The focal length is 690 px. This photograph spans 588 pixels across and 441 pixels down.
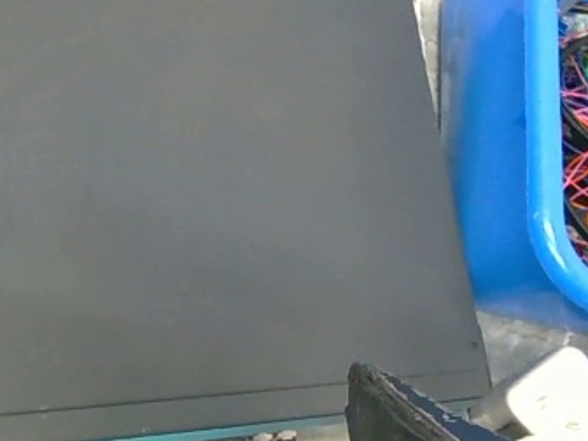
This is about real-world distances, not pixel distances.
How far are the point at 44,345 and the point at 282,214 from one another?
0.484 feet

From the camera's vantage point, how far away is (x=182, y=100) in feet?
1.239

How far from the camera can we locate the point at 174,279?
0.342 m

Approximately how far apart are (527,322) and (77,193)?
12.62 inches

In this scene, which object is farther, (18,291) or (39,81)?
(39,81)

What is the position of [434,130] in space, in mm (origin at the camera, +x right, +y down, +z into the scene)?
(85, -54, 448)

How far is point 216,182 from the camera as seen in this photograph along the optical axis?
0.370 metres

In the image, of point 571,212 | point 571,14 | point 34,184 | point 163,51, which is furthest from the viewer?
point 571,14

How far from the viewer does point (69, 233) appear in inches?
12.83

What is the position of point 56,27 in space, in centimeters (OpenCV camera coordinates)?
(-12.6, -10.3, 36.0)

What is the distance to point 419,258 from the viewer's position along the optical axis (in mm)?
412

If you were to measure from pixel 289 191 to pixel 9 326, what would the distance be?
16.8 cm

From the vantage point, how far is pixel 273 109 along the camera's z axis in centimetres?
40.2

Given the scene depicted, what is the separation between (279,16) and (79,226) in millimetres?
182

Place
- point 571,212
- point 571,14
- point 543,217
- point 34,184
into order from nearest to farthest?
1. point 34,184
2. point 543,217
3. point 571,212
4. point 571,14

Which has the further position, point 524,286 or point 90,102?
point 524,286

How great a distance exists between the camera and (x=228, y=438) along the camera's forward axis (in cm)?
35.9

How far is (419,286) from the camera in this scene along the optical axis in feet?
1.332

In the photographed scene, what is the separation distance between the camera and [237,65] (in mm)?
401

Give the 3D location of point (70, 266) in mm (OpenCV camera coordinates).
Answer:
(-108, 22, 321)

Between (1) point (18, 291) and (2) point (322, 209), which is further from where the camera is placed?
(2) point (322, 209)

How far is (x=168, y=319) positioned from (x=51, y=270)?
62 millimetres

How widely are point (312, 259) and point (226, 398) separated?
0.092m
